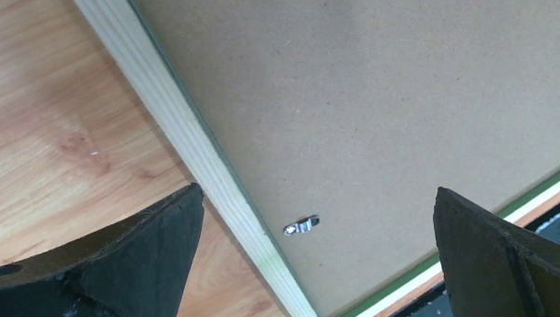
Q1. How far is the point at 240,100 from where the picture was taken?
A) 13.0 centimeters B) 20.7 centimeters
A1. B

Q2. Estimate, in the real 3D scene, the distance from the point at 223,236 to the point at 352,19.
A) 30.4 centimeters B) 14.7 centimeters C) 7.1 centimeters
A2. B

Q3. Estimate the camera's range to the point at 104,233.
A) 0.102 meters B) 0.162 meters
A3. A

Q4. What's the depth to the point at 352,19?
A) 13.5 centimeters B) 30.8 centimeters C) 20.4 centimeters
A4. C

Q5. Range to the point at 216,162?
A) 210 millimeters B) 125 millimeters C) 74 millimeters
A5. A

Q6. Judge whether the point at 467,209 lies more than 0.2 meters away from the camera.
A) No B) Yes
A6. A

